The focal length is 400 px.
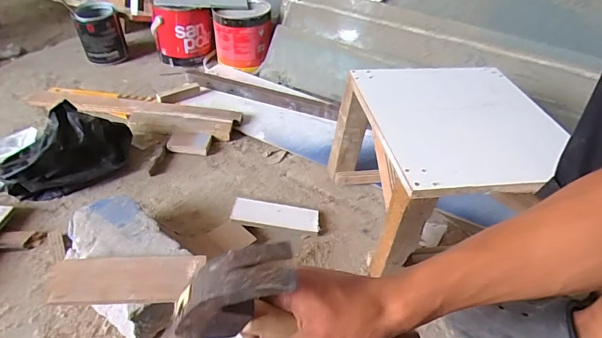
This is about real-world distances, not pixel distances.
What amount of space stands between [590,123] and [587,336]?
0.785 feet

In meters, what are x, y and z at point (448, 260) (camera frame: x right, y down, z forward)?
(0.109, 0.067, 0.291)

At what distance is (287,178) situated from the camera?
76.5cm

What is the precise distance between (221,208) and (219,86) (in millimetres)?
374

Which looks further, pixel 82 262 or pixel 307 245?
pixel 307 245

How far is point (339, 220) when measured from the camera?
27.17 inches

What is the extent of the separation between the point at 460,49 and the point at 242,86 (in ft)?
1.659

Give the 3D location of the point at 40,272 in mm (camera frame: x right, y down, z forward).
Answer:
(-368, 146, 559)

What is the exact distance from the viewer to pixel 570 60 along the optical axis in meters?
0.835

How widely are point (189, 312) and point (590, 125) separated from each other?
1.481 feet

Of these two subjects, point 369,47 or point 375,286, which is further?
point 369,47

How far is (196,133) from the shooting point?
812 mm

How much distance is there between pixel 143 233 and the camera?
0.537 metres

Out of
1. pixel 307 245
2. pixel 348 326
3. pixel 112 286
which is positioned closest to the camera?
pixel 348 326

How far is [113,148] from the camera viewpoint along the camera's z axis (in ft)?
2.324

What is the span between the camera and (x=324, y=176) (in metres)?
0.774

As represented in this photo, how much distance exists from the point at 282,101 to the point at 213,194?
31.4 centimetres

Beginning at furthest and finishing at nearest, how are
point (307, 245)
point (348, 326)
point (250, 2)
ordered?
1. point (250, 2)
2. point (307, 245)
3. point (348, 326)

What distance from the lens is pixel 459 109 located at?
0.599 m

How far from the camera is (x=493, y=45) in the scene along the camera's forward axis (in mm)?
879

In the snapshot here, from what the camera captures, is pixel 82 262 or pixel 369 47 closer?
pixel 82 262

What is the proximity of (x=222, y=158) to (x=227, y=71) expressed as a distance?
31.7 centimetres

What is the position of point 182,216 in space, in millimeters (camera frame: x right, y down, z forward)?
(-198, 79, 661)
